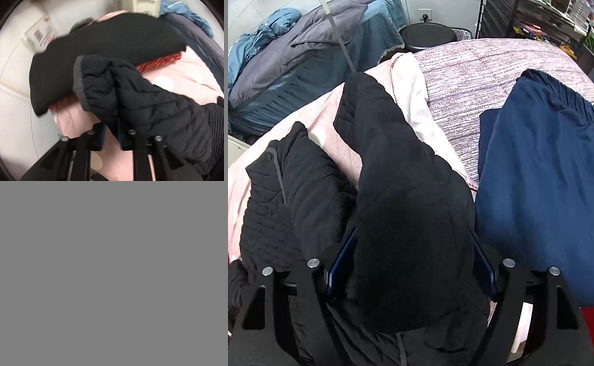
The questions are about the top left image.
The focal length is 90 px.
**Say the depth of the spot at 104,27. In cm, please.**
21.9

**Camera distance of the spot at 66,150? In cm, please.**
5.3

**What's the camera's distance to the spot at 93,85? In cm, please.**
9.6

